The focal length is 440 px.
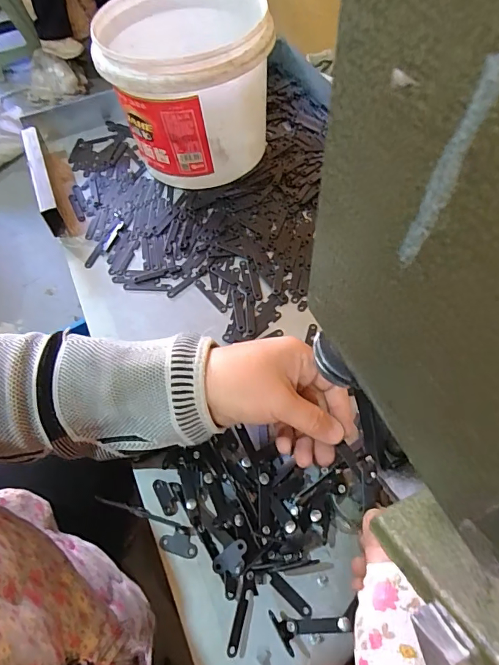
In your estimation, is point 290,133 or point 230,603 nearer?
point 230,603

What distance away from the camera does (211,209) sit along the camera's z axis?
0.518 metres

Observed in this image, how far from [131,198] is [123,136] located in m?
0.132

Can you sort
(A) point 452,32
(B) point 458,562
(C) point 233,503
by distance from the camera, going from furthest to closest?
1. (C) point 233,503
2. (B) point 458,562
3. (A) point 452,32

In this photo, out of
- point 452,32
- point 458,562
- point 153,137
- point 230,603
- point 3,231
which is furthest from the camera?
point 3,231

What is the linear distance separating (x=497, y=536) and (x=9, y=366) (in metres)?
0.311

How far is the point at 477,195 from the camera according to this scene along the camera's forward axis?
0.210 feet

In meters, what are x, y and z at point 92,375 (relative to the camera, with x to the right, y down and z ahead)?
(-0.109, 0.030, 0.302)

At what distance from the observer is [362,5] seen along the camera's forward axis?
0.229ft

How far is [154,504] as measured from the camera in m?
0.344

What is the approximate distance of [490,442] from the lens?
0.280 feet

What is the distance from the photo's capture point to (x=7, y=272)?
1.782 meters

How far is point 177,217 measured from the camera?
51.6 cm

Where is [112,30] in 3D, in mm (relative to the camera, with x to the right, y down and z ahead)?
(-155, -341, 490)

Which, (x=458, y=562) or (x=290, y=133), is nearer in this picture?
(x=458, y=562)

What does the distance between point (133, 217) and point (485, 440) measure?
0.496 metres

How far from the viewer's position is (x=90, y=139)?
24.05 inches

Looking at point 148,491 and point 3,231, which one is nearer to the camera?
point 148,491

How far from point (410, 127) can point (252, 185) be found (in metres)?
0.482

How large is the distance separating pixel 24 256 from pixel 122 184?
1.437 m

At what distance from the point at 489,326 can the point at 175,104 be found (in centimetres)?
44.2

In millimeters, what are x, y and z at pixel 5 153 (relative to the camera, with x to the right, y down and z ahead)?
(-1010, -741, 1803)

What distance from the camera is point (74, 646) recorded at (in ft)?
0.885
